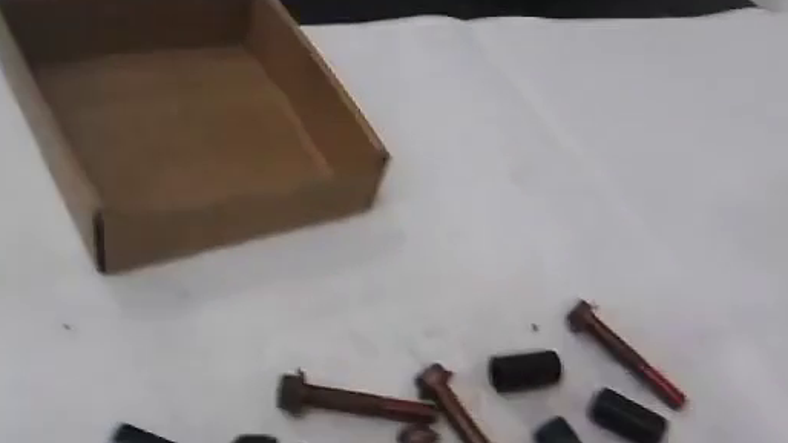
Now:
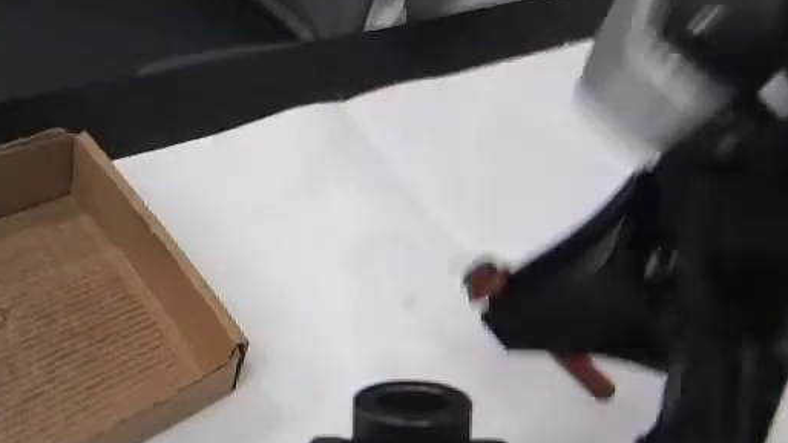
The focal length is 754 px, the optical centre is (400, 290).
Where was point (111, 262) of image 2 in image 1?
[272, 97]
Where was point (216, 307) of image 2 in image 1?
[366, 125]
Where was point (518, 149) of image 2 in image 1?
[617, 87]
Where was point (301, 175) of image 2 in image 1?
[429, 68]
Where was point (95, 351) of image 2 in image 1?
[257, 155]
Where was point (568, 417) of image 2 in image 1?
[643, 287]
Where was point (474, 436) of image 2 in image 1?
[561, 283]
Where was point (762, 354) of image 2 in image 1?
moved
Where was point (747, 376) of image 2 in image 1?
moved
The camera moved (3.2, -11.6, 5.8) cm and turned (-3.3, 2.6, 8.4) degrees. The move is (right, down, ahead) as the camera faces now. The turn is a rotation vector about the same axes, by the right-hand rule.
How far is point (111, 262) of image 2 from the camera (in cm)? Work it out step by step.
In image 1: (272, 97)
Lens distortion: small
Corrected for the turn = (272, 97) rotated by (3.3, -2.6, -8.4) degrees = (203, 72)
Parallax in y = 72 - 262 = -190 px
Pixels from centre = 72 - 290 = -218 px
Depth = (focal length × move down - pixels from centre × move ahead) / parallax = (754 × (-11.6) - (-218) × 5.8) / (-190) = (-8746.4 - (-1264.4)) / (-190) = -7482 / (-190) = 39.4 cm
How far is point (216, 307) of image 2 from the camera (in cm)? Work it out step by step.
In image 1: (366, 125)
Lens distortion: small
Corrected for the turn = (366, 125) rotated by (3.3, -2.6, -8.4) degrees = (304, 88)
Parallax in y = 88 - 307 = -219 px
Pixels from centre = 88 - 290 = -202 px
Depth = (focal length × move down - pixels from centre × move ahead) / parallax = (754 × (-11.6) - (-202) × 5.8) / (-219) = (-8746.4 - (-1171.6)) / (-219) = -7574.8 / (-219) = 34.6 cm
